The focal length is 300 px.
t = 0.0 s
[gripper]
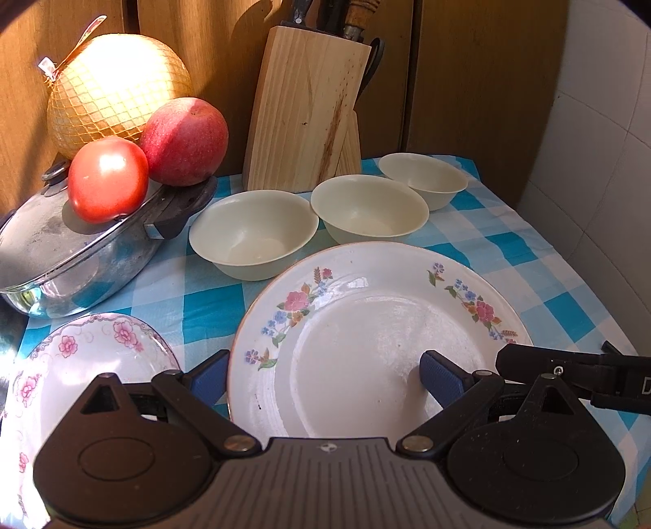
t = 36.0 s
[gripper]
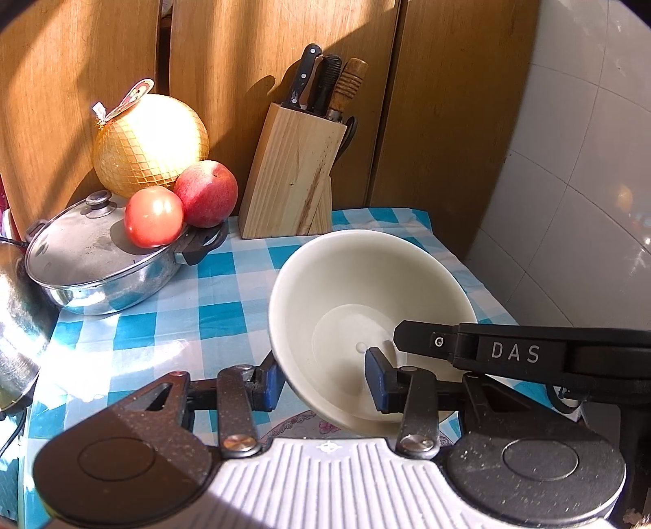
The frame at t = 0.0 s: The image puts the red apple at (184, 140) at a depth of 8 inches.
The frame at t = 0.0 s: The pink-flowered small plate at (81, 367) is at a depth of 7 inches.
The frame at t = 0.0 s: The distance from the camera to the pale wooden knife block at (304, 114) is 12 inches.
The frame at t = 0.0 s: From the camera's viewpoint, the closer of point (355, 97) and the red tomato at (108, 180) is the red tomato at (108, 180).
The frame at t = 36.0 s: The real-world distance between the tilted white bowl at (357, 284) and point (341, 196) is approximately 17 inches.
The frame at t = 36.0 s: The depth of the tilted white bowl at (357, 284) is 7 inches.
